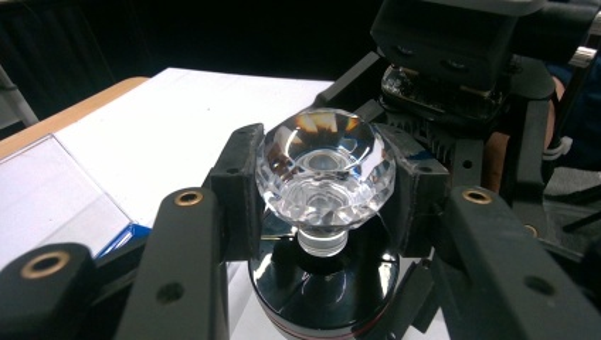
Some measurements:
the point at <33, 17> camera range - 163 cm
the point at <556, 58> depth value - 9 cm
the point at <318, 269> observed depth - 10 cm
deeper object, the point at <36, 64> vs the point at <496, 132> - the point at <36, 64>
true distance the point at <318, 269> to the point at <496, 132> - 10 cm
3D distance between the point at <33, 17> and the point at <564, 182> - 261 cm
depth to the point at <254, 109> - 42 cm
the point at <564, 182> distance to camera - 115 cm
